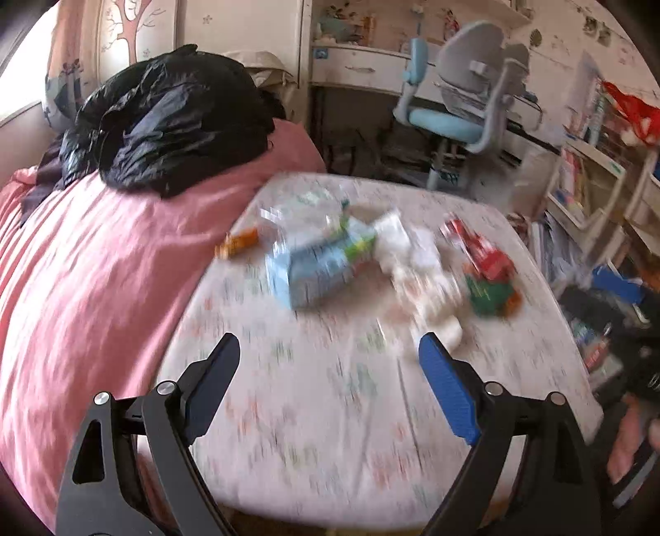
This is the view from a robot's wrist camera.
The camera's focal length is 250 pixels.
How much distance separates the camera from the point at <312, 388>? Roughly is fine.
8 inches
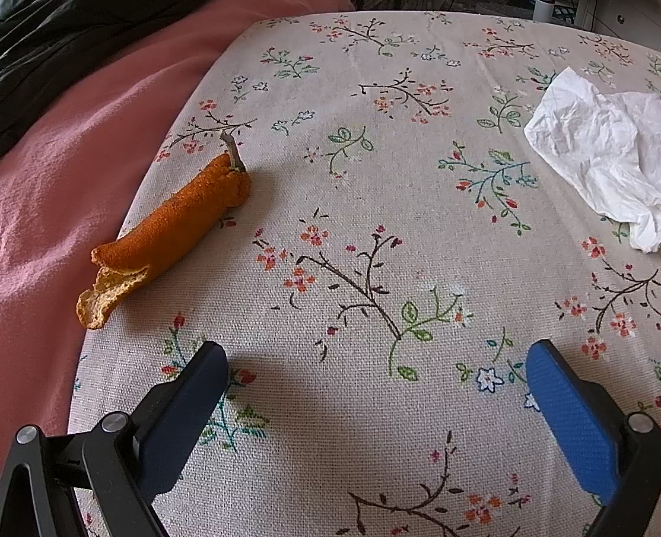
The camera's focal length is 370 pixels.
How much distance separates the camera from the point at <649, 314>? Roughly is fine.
4 inches
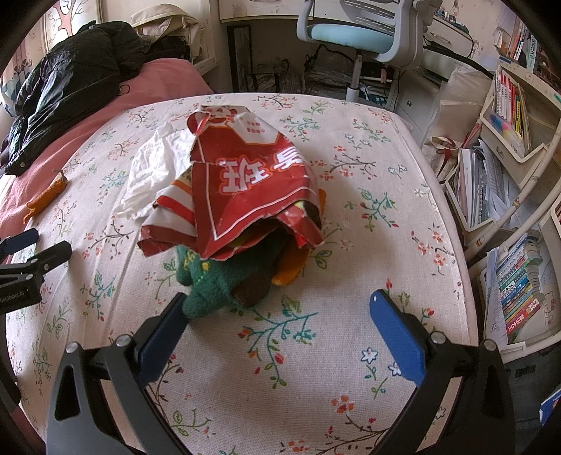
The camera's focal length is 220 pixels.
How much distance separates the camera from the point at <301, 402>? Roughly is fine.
3 inches
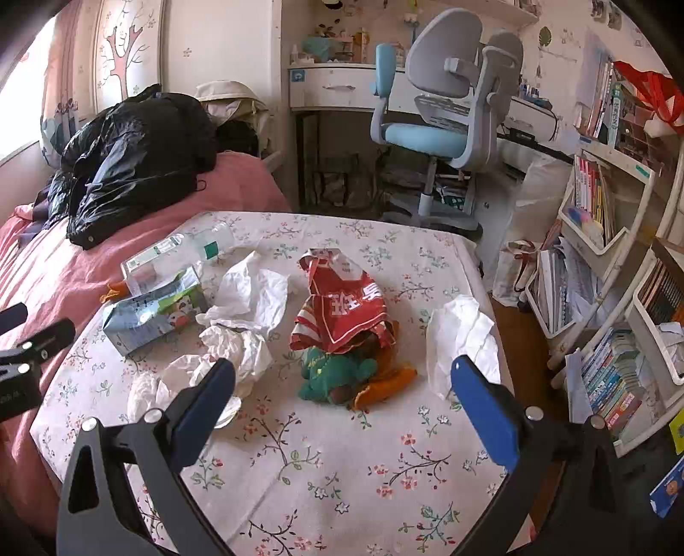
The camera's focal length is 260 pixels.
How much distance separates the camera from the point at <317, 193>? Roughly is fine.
53 inches
